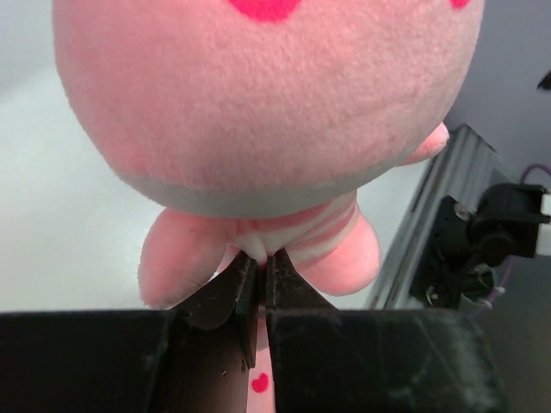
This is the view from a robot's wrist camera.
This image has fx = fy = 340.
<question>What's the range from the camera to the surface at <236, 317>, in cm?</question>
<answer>about 7.4 centimeters</answer>
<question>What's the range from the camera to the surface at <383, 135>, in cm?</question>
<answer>about 8.2 centimeters</answer>
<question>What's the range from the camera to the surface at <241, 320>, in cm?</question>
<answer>about 7.8 centimeters</answer>
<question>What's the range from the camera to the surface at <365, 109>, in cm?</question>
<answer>about 7.6 centimeters</answer>
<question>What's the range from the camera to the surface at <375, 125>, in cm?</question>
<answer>about 8.0 centimeters</answer>
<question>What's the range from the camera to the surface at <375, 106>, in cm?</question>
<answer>about 7.7 centimeters</answer>
